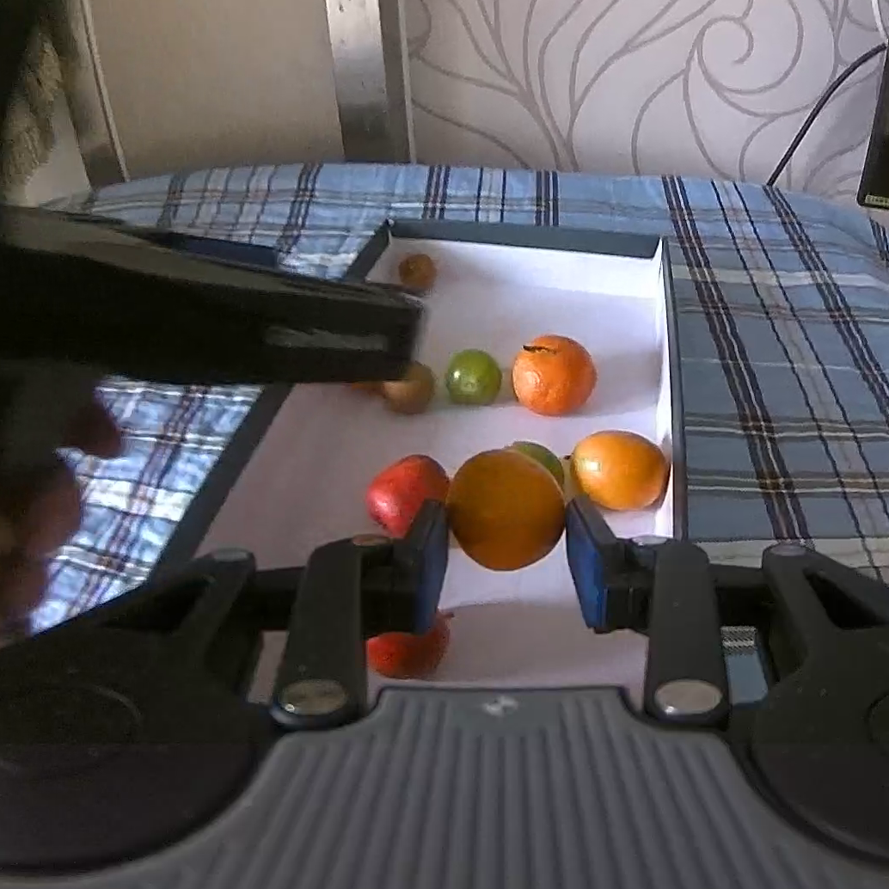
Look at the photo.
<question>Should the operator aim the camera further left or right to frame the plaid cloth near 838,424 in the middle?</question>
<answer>Right</answer>
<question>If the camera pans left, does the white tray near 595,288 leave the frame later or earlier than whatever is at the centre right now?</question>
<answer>Earlier</answer>
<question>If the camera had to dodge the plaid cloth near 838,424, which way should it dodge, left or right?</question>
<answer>Left</answer>
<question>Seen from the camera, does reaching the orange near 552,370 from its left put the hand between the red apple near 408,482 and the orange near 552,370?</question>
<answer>Yes</answer>
